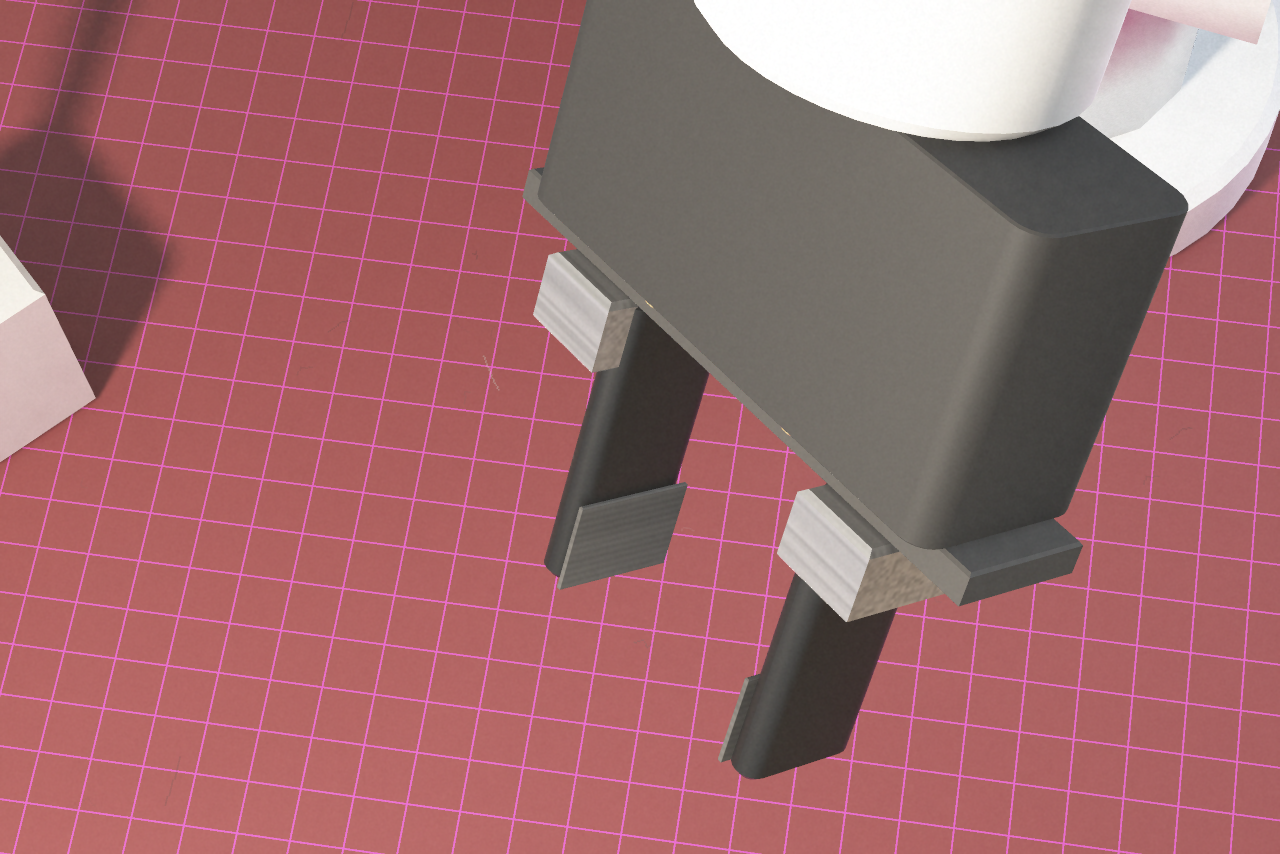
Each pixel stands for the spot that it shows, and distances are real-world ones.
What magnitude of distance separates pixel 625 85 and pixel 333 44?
0.487m

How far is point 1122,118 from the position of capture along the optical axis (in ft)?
2.698

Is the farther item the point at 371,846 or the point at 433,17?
the point at 433,17

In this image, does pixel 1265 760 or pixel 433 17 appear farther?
pixel 433 17

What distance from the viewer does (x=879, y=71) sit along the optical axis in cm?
36.8

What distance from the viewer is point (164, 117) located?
2.900ft

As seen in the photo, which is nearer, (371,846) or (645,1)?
(645,1)

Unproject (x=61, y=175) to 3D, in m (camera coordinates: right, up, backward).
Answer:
(-0.179, 0.078, -0.877)

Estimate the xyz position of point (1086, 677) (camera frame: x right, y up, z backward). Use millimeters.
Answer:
(126, -71, -800)

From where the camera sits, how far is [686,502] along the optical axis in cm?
82.6

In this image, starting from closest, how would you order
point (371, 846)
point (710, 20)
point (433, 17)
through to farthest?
point (710, 20), point (371, 846), point (433, 17)

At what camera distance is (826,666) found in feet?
1.406

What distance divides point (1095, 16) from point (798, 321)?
0.198 feet

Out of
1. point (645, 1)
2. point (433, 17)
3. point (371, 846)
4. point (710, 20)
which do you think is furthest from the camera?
point (433, 17)

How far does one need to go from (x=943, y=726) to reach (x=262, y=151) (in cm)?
27.6

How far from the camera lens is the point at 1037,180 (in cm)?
37.4

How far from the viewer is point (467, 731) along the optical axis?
2.622 ft

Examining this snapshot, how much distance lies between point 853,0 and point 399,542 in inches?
18.79

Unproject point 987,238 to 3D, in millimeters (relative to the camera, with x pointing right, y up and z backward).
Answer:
(45, 24, -367)

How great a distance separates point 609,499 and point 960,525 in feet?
0.285

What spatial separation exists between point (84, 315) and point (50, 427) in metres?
0.039

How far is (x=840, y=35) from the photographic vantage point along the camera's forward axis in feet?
1.205

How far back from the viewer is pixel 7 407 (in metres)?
0.814
